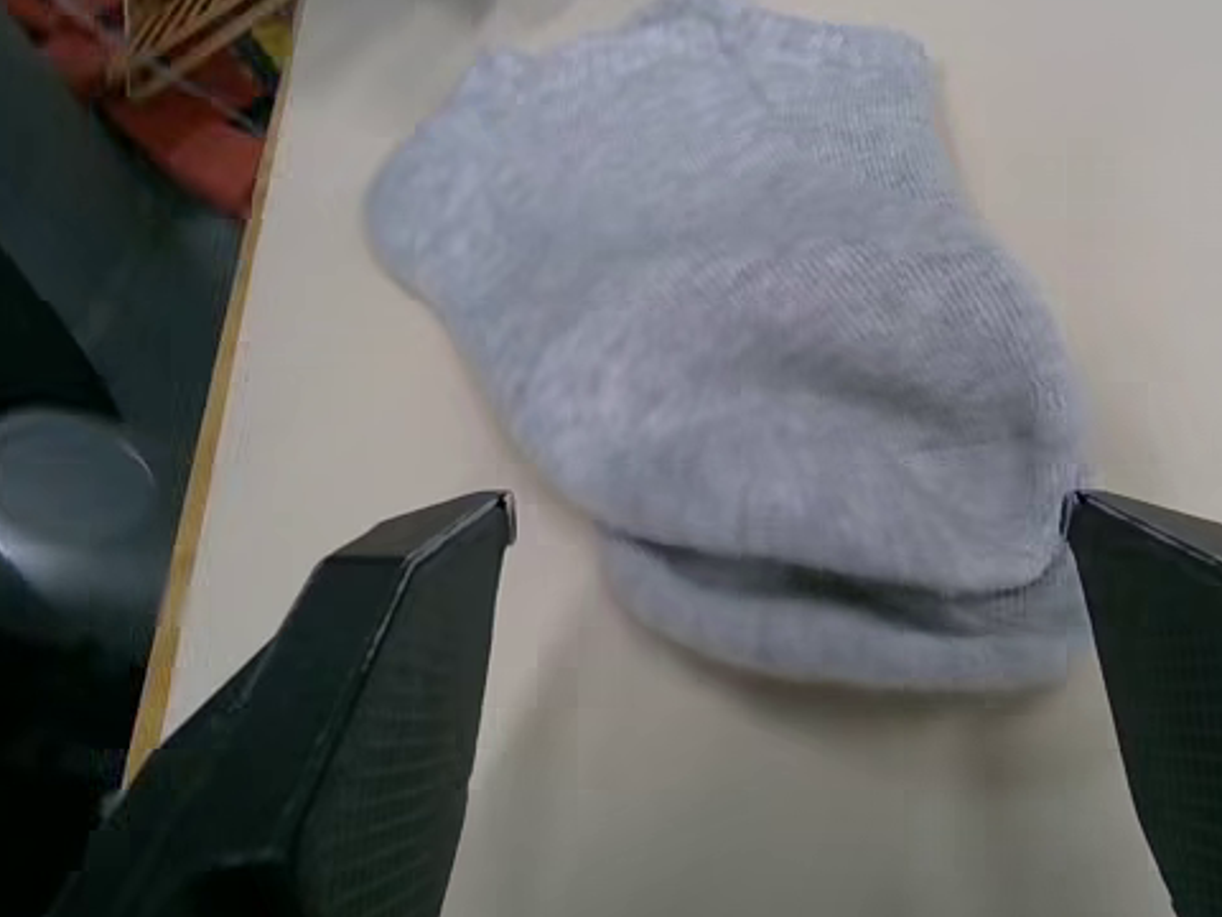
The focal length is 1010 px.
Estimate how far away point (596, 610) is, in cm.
15.6
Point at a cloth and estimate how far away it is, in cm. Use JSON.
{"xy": [879, 523], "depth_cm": 12.8}
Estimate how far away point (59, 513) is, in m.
0.332
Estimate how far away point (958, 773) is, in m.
0.126
